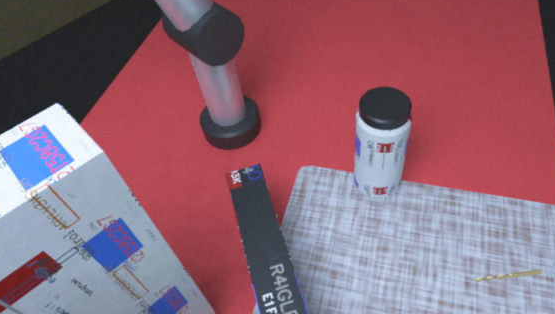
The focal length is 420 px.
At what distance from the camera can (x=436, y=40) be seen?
2.361 ft

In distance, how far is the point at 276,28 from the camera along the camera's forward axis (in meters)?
0.79

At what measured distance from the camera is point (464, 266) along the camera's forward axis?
1.531 ft

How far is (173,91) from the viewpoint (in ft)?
2.34

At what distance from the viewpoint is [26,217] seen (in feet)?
0.75

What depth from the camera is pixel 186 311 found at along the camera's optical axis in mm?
399

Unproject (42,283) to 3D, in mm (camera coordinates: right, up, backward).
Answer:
(-138, -75, -260)

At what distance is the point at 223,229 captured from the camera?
53.7 centimetres

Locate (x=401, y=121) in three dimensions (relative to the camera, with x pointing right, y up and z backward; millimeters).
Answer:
(128, 37, -429)

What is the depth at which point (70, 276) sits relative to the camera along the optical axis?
273 mm

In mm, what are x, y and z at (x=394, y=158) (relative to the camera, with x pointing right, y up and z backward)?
(133, -1, -470)

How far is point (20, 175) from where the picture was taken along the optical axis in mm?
232
